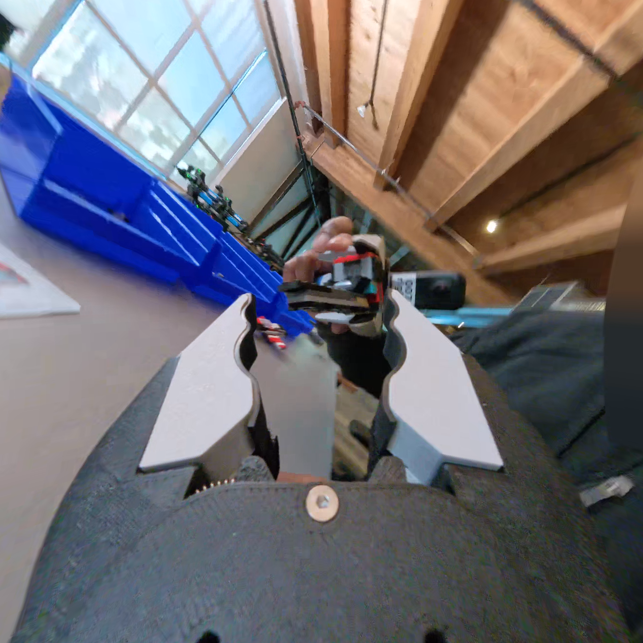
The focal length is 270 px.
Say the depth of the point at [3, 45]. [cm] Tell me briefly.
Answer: From where the picture was taken, the point at [3, 45] is about 87.6 cm away.
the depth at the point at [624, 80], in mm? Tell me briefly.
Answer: The estimated depth of the point at [624, 80] from the camera is 1423 mm.
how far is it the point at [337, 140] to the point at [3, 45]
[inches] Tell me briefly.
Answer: The distance of the point at [337, 140] from the point at [3, 45] is about 194.1 in.
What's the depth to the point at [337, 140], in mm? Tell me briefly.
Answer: Relative to the camera, the point at [337, 140] sits at a depth of 4955 mm.
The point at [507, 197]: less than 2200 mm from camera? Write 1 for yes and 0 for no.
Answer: 0
